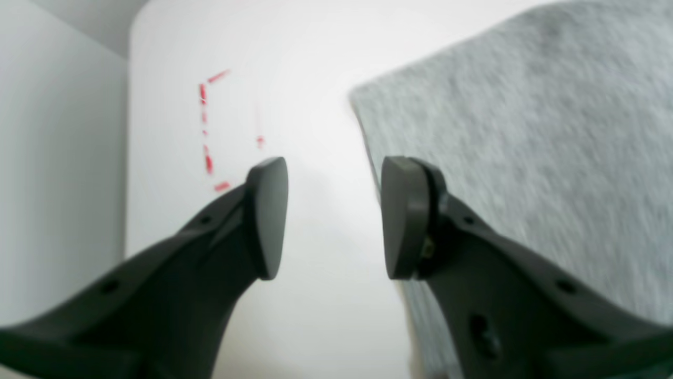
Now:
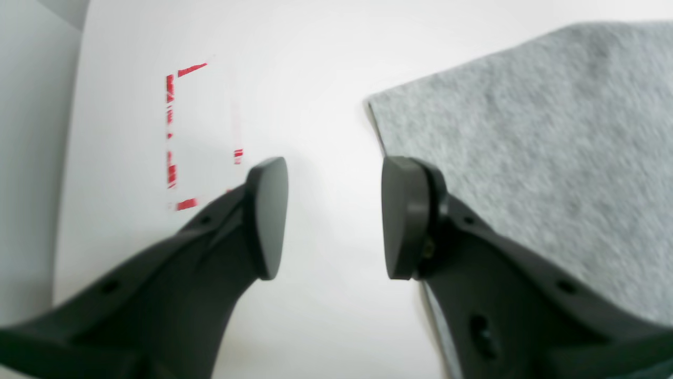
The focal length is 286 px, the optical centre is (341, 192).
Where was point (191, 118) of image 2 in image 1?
[215, 118]
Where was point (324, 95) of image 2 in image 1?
[318, 90]
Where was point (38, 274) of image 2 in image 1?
[103, 252]
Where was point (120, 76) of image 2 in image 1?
[161, 89]
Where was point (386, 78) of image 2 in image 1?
[368, 72]
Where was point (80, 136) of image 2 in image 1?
[132, 140]
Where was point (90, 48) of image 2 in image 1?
[138, 68]
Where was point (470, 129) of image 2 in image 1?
[434, 109]
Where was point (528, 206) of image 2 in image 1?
[479, 170]
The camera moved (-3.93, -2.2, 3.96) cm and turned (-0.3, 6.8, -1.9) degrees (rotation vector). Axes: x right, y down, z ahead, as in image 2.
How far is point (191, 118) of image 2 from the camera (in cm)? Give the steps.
Same point in image 1: (215, 118)
Lens distortion: small
Corrected for the turn = (215, 118) rotated by (0.3, -6.8, 1.9) degrees = (175, 107)
Shift in x = 175 - 191 = -16 px
Pixels from centre = 175 - 341 = -166 px
Depth = (focal length * move right - pixels from centre * move ahead) / shift = (286 * (-3.93) - (-166) * 3.96) / (-16) = (-1123.98 - (-657.36)) / (-16) = -466.62 / (-16) = 29.2 cm
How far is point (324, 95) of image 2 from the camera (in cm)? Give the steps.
Same point in image 1: (318, 90)
Lens distortion: small
Corrected for the turn = (318, 90) rotated by (0.3, -6.8, 1.9) degrees = (287, 85)
Shift in x = 287 - 324 = -37 px
Pixels from centre = 287 - 341 = -54 px
Depth = (focal length * move right - pixels from centre * move ahead) / shift = (286 * (-3.93) - (-54) * 3.96) / (-37) = (-1123.98 - (-213.84)) / (-37) = -910.14 / (-37) = 24.6 cm
